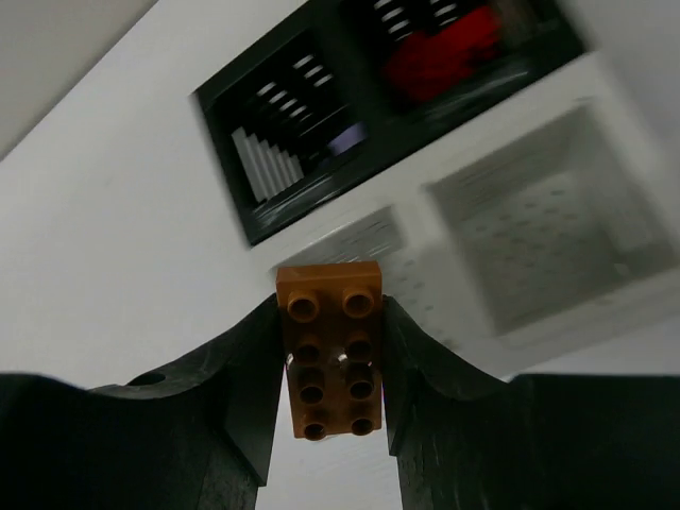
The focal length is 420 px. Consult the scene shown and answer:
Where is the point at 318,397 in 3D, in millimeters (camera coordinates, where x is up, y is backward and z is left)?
(-49, -139, 10)

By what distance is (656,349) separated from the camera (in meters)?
0.26

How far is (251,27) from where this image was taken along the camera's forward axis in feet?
1.33

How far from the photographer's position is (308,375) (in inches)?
5.41

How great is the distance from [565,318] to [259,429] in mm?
127

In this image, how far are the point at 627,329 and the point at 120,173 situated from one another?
19.35 inches

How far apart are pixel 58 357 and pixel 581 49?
1.891 feet

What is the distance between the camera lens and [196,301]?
0.41 m

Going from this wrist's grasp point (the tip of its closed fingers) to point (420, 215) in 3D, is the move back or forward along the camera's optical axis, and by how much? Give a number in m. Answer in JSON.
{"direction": "forward", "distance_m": 0.044}

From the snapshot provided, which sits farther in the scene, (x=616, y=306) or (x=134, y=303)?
(x=134, y=303)

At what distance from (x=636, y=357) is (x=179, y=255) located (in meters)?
0.40

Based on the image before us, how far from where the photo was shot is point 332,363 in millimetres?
137

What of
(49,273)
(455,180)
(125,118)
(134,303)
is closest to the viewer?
(455,180)

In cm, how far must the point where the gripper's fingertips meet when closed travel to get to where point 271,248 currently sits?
8.7

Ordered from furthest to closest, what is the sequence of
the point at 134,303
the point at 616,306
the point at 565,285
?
the point at 134,303
the point at 565,285
the point at 616,306

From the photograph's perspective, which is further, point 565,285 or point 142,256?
point 142,256

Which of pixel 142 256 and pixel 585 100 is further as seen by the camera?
pixel 142 256

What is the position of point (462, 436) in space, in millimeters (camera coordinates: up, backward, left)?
(-22, -50, -14)

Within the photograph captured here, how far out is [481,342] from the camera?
17.7cm

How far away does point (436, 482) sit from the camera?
6.3 cm

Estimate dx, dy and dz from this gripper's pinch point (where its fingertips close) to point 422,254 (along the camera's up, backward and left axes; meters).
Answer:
(0.018, -0.041, -0.039)

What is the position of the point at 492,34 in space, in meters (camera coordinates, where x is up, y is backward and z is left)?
(0.136, -0.258, -0.089)

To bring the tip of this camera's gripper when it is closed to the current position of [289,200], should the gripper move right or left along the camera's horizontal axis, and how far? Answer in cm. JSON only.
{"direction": "left", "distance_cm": 2.6}

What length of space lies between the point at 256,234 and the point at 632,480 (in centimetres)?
21.4

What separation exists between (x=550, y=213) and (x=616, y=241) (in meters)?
0.05

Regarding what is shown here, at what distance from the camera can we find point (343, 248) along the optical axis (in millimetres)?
231

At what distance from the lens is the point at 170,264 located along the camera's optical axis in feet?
1.40
